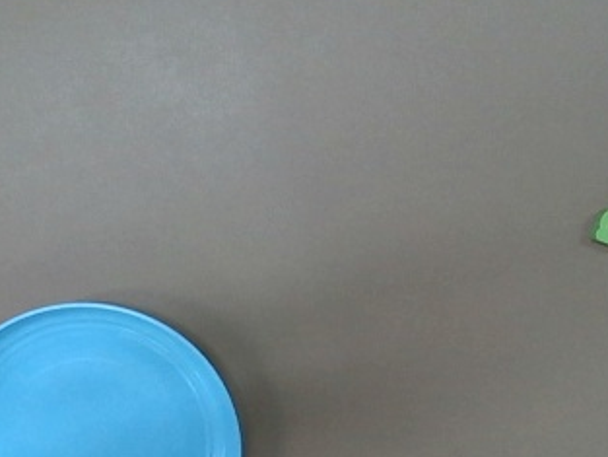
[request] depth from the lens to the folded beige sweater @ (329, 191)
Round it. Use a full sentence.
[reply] I can't find the folded beige sweater in this picture.
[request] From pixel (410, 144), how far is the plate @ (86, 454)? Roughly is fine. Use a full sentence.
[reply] The distance of pixel (410, 144) from the plate @ (86, 454) is about 290 millimetres.
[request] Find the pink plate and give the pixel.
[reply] This image doesn't seem to have a pink plate in it.
